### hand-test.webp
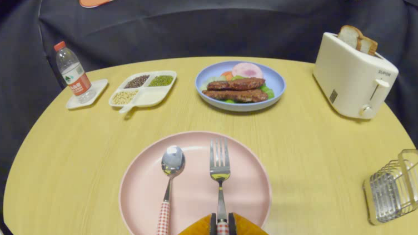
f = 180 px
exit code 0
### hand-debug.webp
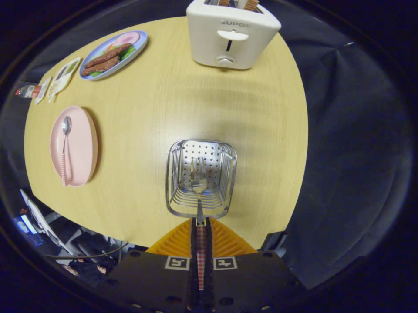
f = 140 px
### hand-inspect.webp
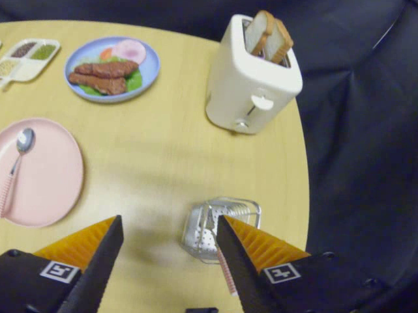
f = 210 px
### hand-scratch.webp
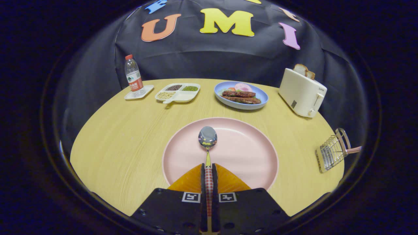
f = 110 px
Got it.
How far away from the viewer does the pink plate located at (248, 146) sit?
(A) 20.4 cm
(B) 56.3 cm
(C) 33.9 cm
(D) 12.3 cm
(A)
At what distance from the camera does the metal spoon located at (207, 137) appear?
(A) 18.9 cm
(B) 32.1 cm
(A)
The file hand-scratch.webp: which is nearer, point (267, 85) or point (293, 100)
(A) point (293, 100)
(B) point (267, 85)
(A)
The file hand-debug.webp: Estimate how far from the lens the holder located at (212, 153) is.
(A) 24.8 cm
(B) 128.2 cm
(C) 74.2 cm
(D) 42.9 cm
(A)
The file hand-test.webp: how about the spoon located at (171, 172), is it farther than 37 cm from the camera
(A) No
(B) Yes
(A)
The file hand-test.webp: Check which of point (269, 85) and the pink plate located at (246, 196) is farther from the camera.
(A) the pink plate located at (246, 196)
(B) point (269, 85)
(B)
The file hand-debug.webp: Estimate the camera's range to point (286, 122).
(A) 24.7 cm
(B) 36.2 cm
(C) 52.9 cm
(A)
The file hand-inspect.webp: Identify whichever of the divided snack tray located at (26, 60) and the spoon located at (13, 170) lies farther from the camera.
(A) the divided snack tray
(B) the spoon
(A)
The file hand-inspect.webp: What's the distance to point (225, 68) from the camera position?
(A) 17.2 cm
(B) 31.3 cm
(B)
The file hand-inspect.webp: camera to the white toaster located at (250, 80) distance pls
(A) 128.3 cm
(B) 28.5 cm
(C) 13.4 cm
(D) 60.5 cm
(B)
